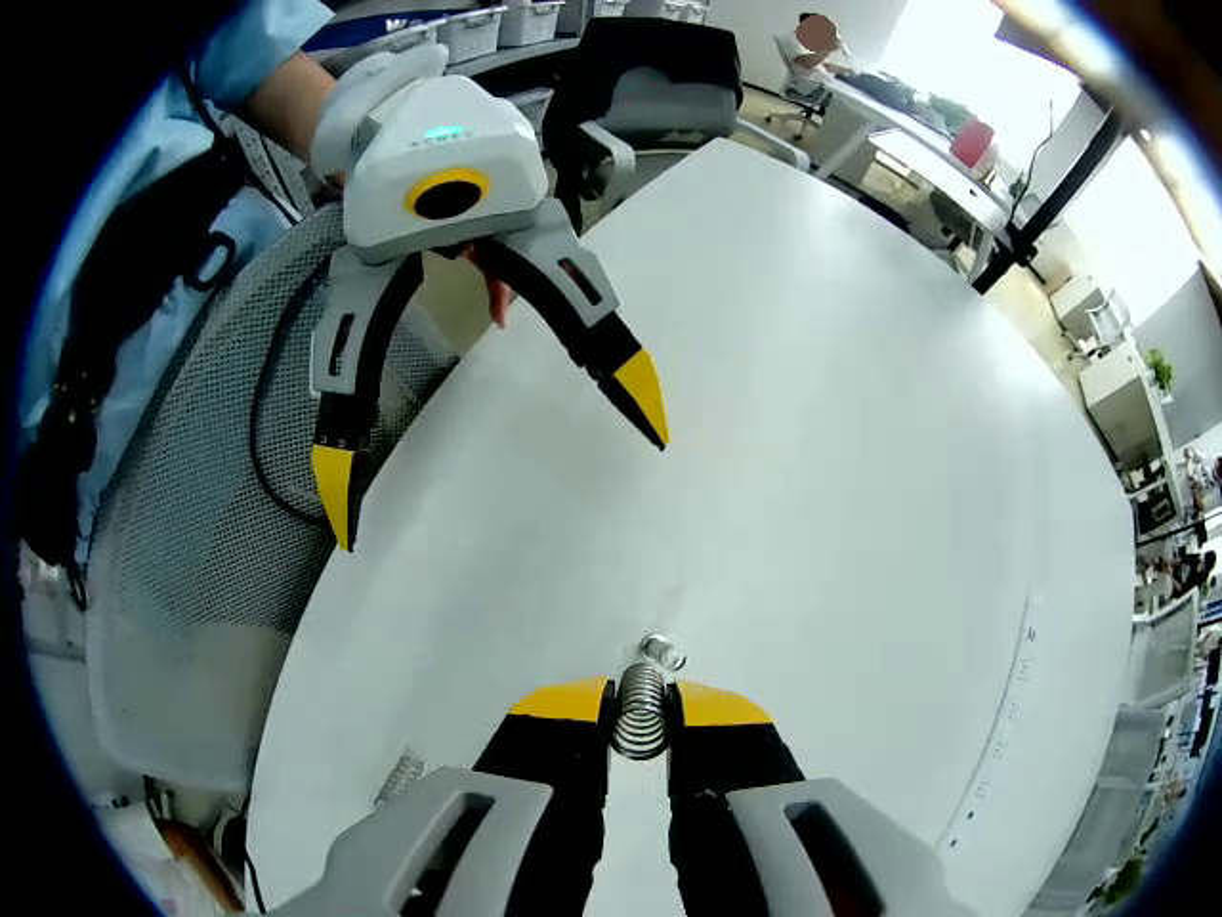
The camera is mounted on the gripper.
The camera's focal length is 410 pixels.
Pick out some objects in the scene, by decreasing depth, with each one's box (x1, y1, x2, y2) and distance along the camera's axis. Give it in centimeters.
white desk: [248, 141, 1132, 915], 26.4 cm
small metal cylinder: [640, 634, 687, 672], 21.4 cm

